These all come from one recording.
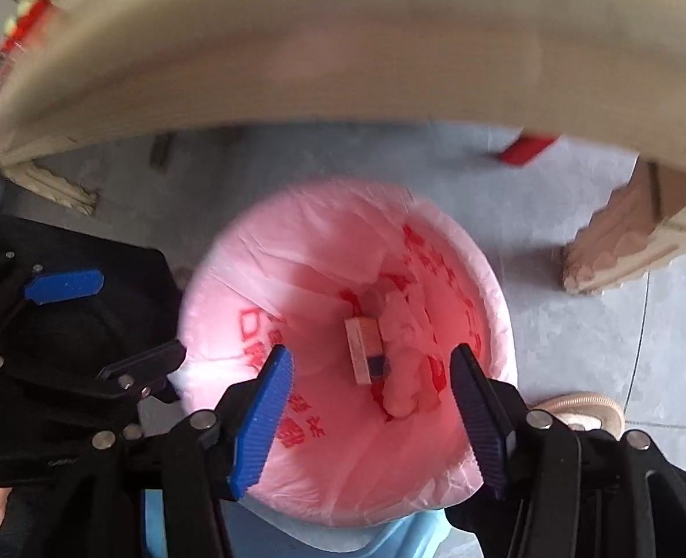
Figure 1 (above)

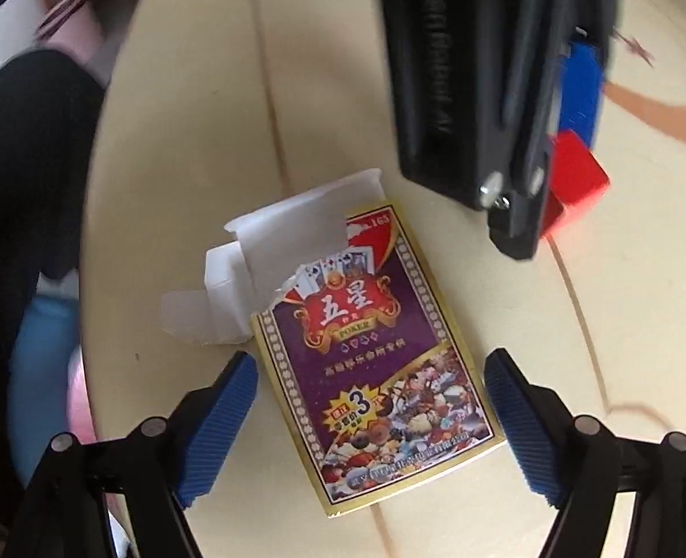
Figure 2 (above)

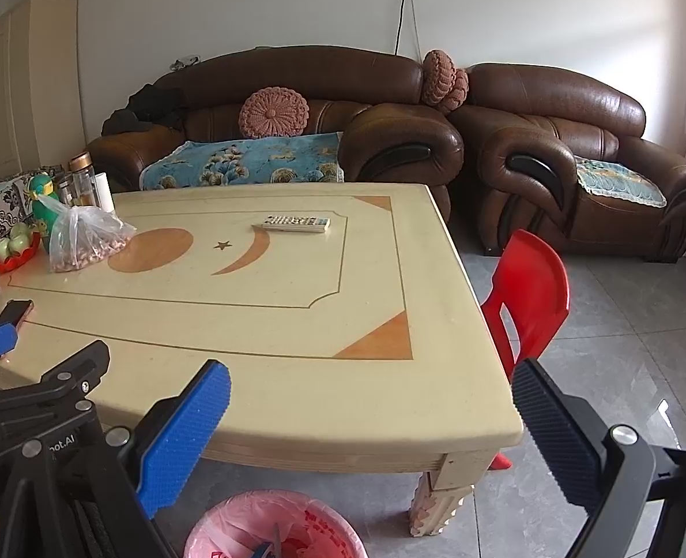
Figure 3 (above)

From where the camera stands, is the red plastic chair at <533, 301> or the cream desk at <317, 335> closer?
The cream desk.
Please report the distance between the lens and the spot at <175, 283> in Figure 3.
Around 22.8 in.
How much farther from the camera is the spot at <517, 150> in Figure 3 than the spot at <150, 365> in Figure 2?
43.0 in.
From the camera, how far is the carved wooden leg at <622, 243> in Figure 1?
Around 9.0 in.
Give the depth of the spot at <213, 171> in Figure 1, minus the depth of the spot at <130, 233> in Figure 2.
20.3 in.
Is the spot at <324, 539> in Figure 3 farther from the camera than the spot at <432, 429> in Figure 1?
Yes.
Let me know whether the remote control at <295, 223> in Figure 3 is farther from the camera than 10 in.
Yes.
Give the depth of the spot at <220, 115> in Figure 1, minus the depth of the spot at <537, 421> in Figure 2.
4.5 in.
